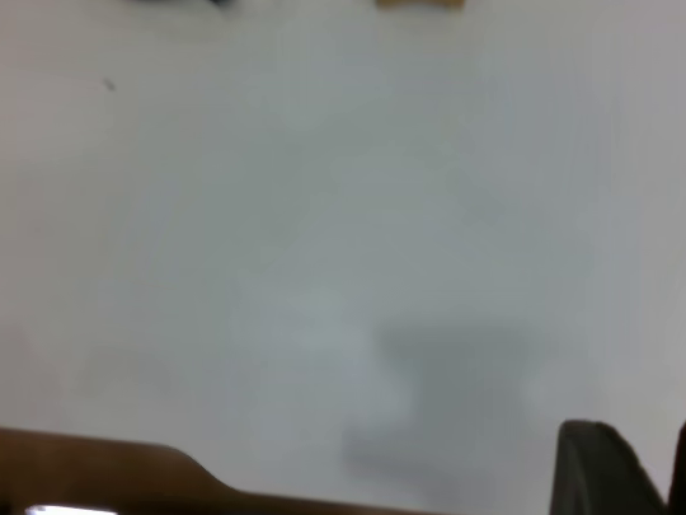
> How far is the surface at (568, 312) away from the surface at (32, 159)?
approximately 38.4 centimeters
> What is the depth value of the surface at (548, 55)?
approximately 54.4 centimeters
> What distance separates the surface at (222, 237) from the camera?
approximately 53.5 centimeters
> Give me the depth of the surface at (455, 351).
approximately 52.8 centimeters
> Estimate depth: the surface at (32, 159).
approximately 53.9 centimeters
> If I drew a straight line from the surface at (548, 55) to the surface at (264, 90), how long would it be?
approximately 19.9 centimeters
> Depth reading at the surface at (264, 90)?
approximately 54.2 centimeters
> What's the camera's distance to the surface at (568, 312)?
approximately 53.1 centimeters
